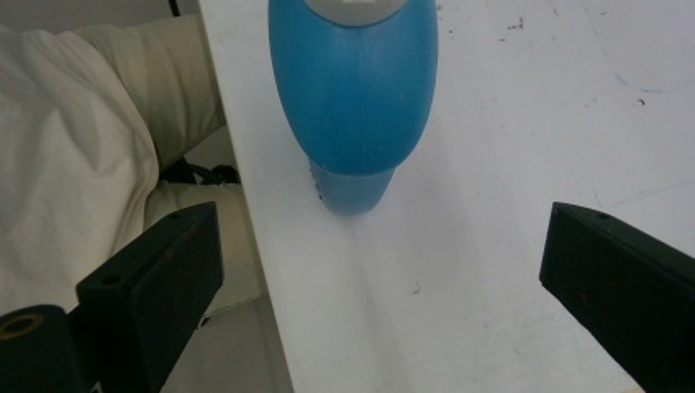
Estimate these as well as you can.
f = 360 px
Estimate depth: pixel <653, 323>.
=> Approx. 6.6 centimetres.
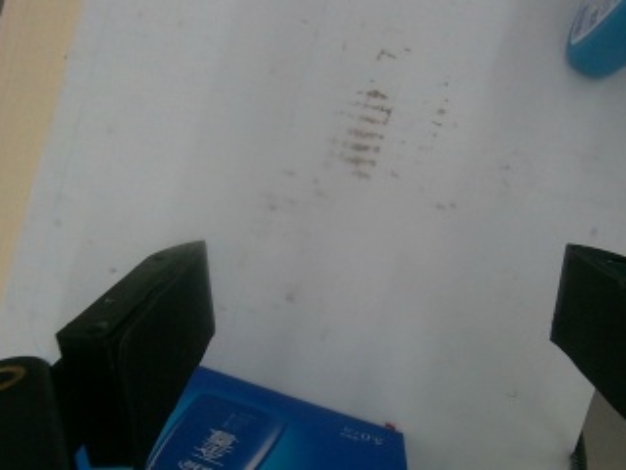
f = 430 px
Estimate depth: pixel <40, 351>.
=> Approx. 40.7 centimetres.
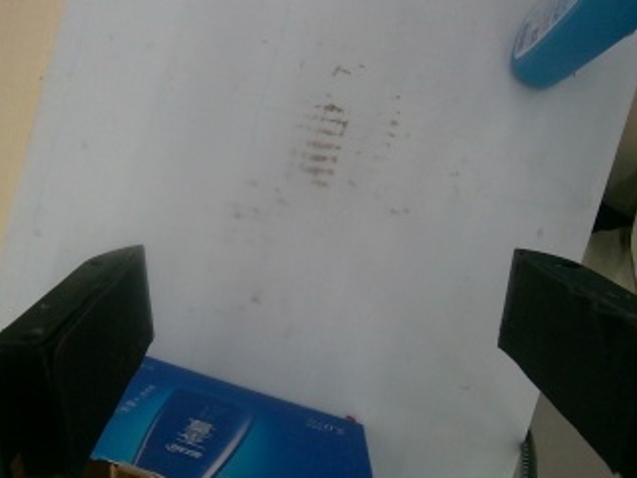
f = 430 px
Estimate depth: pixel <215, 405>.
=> Approx. 34.2 centimetres.
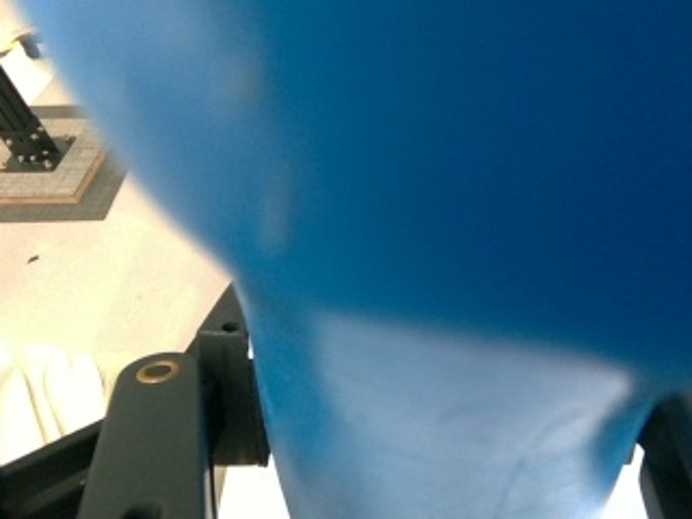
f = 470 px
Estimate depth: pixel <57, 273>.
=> Approx. 129.1 centimetres.
